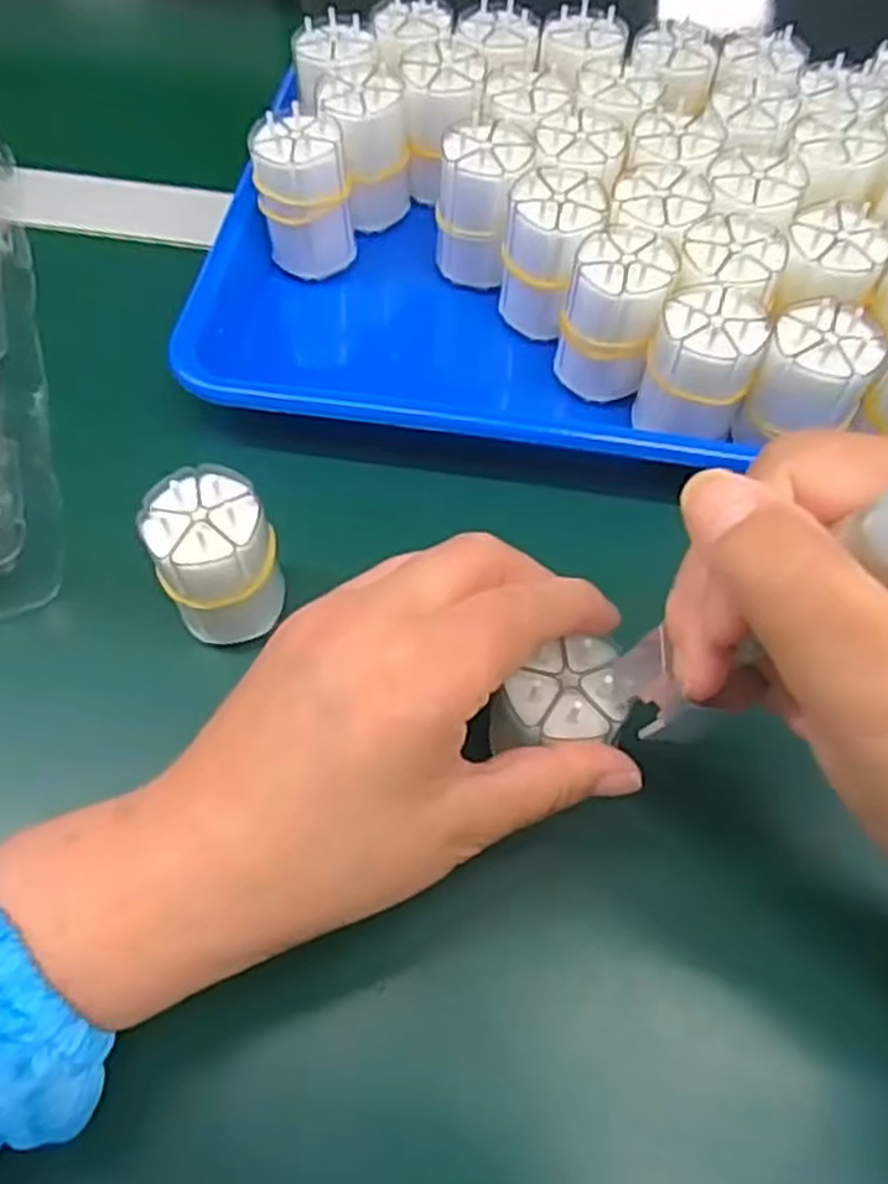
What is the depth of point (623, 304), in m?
0.331
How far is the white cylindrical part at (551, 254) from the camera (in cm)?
36.7
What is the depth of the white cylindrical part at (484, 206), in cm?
37.9
